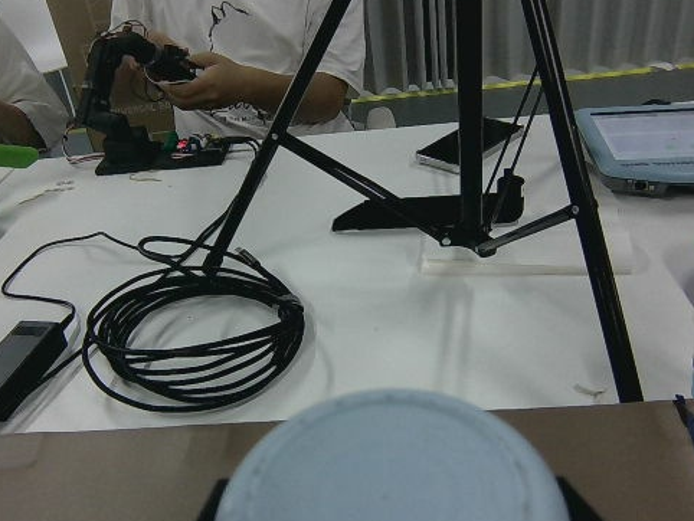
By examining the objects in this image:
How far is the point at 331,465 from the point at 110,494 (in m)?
0.340

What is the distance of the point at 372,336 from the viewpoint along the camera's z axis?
630 millimetres

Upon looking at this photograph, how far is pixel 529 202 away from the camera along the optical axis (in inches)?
31.85

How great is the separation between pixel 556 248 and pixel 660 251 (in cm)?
10.3

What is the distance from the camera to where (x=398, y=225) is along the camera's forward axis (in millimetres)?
791

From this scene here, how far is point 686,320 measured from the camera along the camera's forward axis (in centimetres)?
60.1

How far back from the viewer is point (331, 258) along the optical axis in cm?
75.3

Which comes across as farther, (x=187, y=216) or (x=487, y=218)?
(x=187, y=216)

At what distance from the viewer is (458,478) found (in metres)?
0.115

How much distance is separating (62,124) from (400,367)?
1080mm

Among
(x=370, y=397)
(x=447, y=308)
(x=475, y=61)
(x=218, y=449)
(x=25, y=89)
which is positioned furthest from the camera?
(x=25, y=89)

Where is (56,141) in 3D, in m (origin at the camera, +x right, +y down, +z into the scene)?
(-0.590, -0.242, 1.359)

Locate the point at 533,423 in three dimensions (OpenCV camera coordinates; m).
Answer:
(0.117, 0.103, 0.420)

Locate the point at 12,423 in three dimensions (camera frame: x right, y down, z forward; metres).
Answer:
(-0.290, 0.142, 0.576)

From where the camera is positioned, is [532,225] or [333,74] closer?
[532,225]

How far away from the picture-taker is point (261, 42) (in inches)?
53.19

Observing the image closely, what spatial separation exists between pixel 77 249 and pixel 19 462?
442 millimetres

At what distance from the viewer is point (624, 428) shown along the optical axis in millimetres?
410

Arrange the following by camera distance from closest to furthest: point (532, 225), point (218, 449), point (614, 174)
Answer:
point (218, 449) → point (532, 225) → point (614, 174)

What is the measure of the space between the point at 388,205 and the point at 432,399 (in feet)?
1.791

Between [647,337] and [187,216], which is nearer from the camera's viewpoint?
[647,337]

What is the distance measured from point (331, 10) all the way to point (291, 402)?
33.7cm

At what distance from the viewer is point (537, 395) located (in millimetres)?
547
